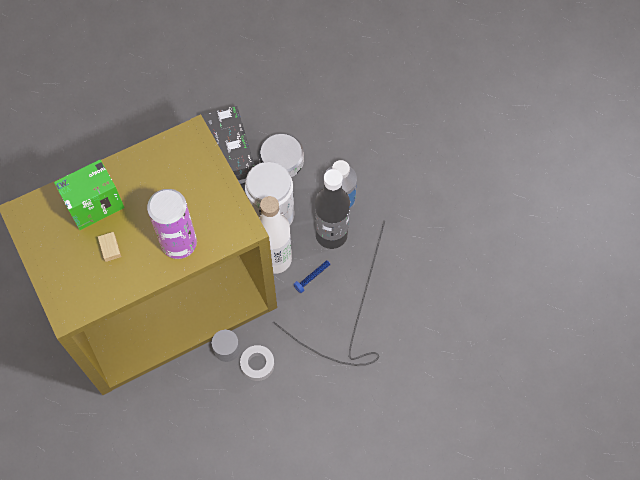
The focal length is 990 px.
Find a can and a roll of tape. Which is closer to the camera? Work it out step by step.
Can: at (172, 223), depth ≈ 133.7 cm
Roll of tape: at (251, 354), depth ≈ 171.2 cm
Depths: 133.7 < 171.2
Answer: can
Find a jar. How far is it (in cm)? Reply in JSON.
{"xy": [270, 185], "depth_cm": 170.6}
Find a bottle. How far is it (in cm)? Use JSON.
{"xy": [276, 233], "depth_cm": 164.9}
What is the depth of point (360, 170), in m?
1.875
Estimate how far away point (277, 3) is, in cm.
202.7
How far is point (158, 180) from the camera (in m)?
1.506
